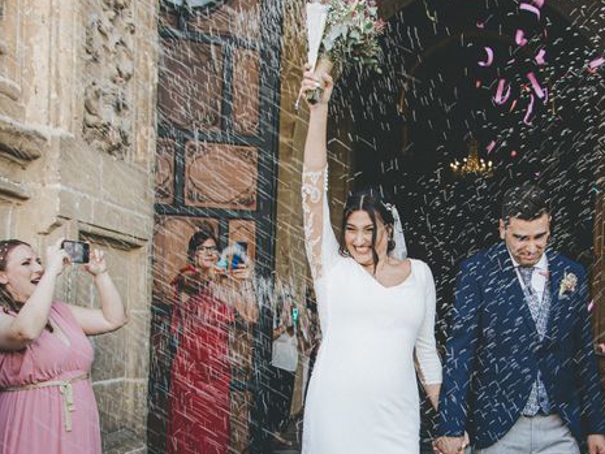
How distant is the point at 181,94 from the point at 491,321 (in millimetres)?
3637

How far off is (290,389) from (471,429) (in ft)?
20.6

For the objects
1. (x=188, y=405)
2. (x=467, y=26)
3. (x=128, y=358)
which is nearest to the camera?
(x=128, y=358)

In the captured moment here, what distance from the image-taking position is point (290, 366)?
8.09 m

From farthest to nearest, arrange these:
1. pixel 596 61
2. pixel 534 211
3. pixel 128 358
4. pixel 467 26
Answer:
1. pixel 467 26
2. pixel 596 61
3. pixel 128 358
4. pixel 534 211

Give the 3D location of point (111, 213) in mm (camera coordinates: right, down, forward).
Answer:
(-1041, -66, 4714)

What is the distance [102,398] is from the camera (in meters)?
4.68

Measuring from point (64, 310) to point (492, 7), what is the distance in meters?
10.6

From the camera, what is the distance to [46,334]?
3775 millimetres

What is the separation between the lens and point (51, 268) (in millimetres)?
3616

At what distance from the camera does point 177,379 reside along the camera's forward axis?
5.85 meters

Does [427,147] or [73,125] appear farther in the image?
[427,147]

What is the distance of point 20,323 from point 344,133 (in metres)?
9.37

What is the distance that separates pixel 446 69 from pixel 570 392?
1260cm

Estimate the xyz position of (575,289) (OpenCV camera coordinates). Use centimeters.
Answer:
(129, 29, 376)

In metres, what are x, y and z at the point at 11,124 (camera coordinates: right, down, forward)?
(-1.28, -0.45, 3.87)

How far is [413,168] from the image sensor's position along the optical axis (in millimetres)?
17848

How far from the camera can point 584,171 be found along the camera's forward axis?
1486 centimetres

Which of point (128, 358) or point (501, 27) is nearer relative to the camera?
point (128, 358)

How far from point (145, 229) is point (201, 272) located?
2.92 feet

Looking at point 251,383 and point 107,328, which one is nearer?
point 107,328

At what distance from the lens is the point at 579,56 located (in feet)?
43.0

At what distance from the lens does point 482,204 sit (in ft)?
64.1
